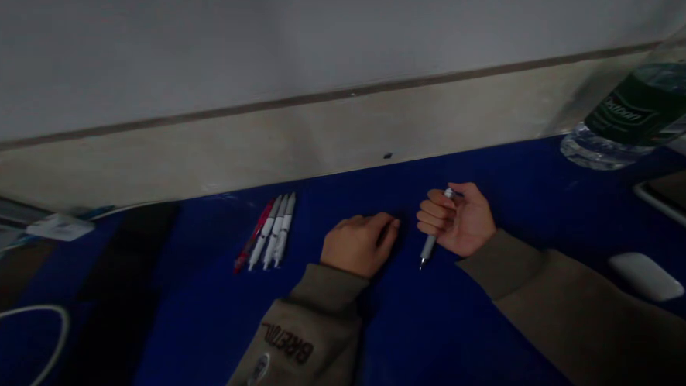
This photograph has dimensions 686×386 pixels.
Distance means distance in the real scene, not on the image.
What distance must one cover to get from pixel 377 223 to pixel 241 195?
0.261 meters

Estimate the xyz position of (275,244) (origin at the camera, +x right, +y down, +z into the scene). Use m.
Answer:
(-0.092, 0.092, 0.381)

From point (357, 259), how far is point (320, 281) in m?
0.049

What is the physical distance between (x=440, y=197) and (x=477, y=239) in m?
0.077

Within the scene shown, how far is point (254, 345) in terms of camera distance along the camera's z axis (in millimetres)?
299

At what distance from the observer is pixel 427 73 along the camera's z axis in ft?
0.926

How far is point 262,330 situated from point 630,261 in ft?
1.359

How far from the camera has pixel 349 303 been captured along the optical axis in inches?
11.39

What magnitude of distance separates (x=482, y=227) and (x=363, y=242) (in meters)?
0.139

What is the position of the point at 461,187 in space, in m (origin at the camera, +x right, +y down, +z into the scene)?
(0.154, -0.009, 0.314)

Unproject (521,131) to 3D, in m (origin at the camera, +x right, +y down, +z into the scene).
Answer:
(0.324, -0.145, 0.410)

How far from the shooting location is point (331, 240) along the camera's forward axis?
327 millimetres

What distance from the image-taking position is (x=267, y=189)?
1.500 ft

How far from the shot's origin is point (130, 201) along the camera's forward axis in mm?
483

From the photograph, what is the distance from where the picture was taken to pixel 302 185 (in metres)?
0.448

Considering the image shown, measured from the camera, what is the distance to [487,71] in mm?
284

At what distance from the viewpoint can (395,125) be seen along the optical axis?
357 millimetres

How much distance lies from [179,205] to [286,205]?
197 mm
